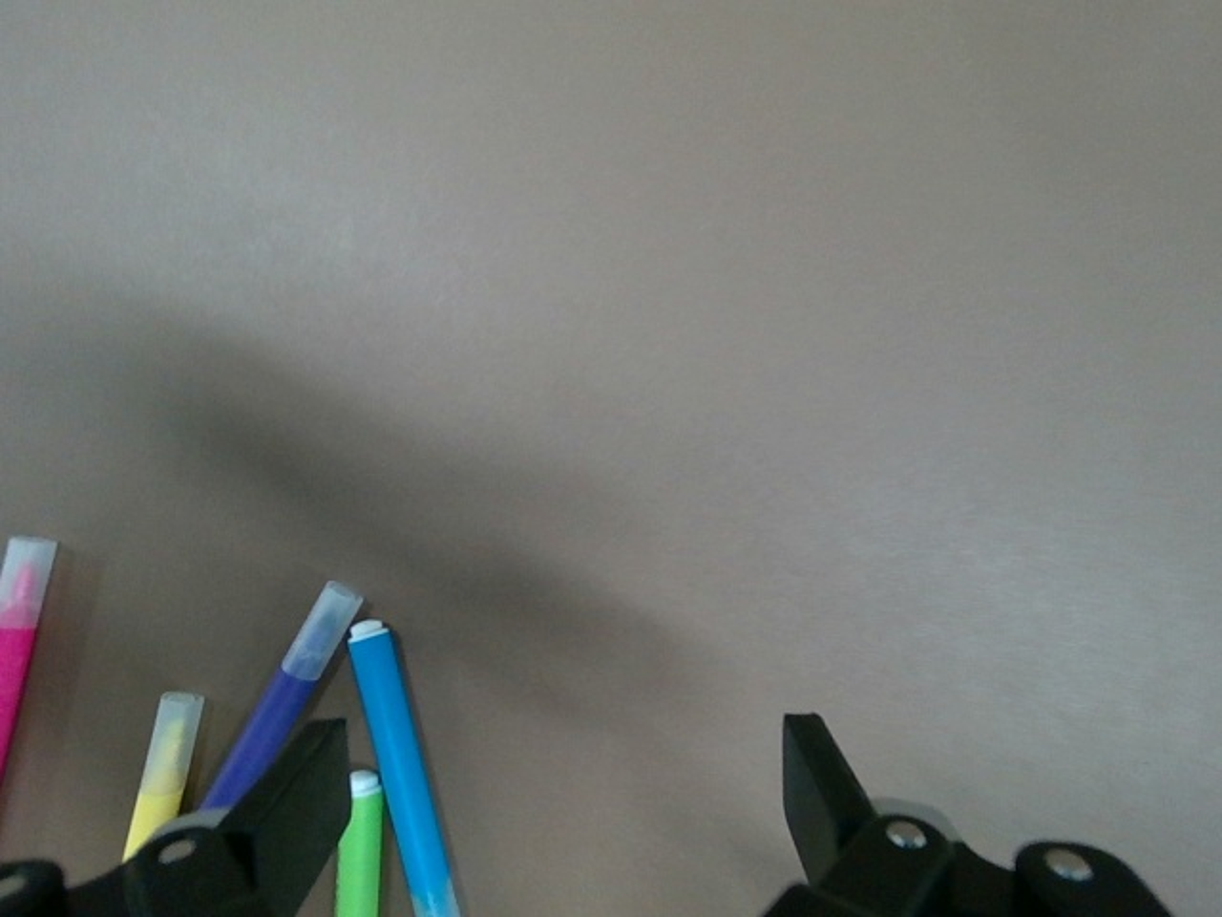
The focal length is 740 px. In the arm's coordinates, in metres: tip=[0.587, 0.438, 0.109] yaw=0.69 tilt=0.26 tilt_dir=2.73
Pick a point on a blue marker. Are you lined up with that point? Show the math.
Blue marker: pixel (379, 679)
Where the gripper would land: (618, 658)
Error right in the picture ≈ -0.086 m
Error up in the picture ≈ -0.007 m
Picture right, in the arm's axes = (cos(yaw), sin(yaw)) = (cos(0.69), sin(0.69)) = (0.771, 0.637)
Picture up, in the arm's axes = (-sin(yaw), cos(yaw)) = (-0.637, 0.771)
Move = error right * picture right + error up * picture up = -0.086 * (0.771, 0.637) + (-0.007) * (-0.637, 0.771) = (-0.062, -0.060) m
New position = tip + move = (0.587, 0.438) + (-0.062, -0.060) = (0.525, 0.378) m
Length of the move = sqrt((-0.062)^2 + (-0.060)^2) = 0.086 m
Lined up (within 0.02 m)? 0.086 >= 0.02, so no
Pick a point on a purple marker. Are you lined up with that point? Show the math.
Purple marker: pixel (264, 734)
Where the gripper would land: (618, 658)
Error right in the picture ≈ -0.130 m
Error up in the picture ≈ -0.027 m
Picture right, in the arm's axes = (cos(yaw), sin(yaw)) = (cos(0.69), sin(0.69)) = (0.771, 0.637)
Picture up, in the arm's axes = (-sin(yaw), cos(yaw)) = (-0.637, 0.771)
Move = error right * picture right + error up * picture up = -0.130 * (0.771, 0.637) + (-0.027) * (-0.637, 0.771) = (-0.083, -0.104) m
New position = tip + move = (0.587, 0.438) + (-0.083, -0.104) = (0.504, 0.334) m
Length of the move = sqrt((-0.083)^2 + (-0.104)^2) = 0.133 m
Lined up (within 0.02 m)? 0.133 >= 0.02, so no
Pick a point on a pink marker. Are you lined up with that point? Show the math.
Pink marker: pixel (31, 554)
Where the gripper would land: (618, 658)
Error right in the picture ≈ -0.237 m
Error up in the picture ≈ 0.040 m
Picture right, in the arm's axes = (cos(yaw), sin(yaw)) = (cos(0.69), sin(0.69)) = (0.771, 0.637)
Picture up, in the arm's axes = (-sin(yaw), cos(yaw)) = (-0.637, 0.771)
Move = error right * picture right + error up * picture up = -0.237 * (0.771, 0.637) + 0.040 * (-0.637, 0.771) = (-0.208, -0.120) m
New position = tip + move = (0.587, 0.438) + (-0.208, -0.120) = (0.379, 0.318) m
Length of the move = sqrt((-0.208)^2 + (-0.120)^2) = 0.240 m
Lined up (within 0.02 m)? 0.240 >= 0.02, so no
